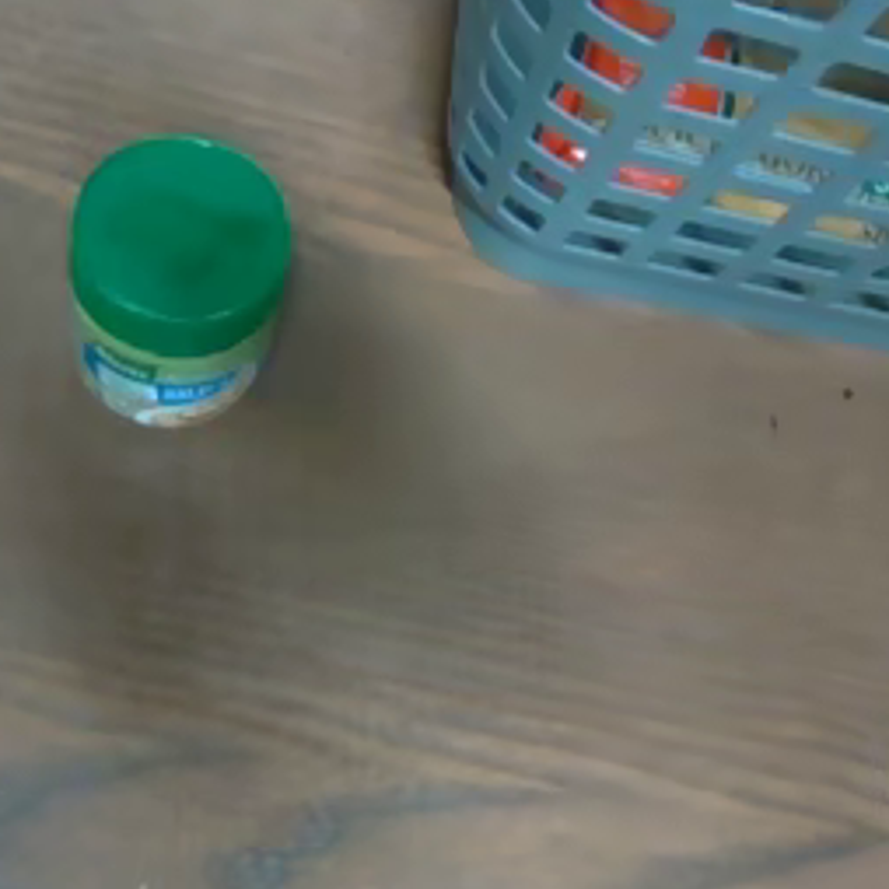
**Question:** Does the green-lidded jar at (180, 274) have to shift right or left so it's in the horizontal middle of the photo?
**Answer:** Right.

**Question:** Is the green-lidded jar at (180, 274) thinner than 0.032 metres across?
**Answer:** No.

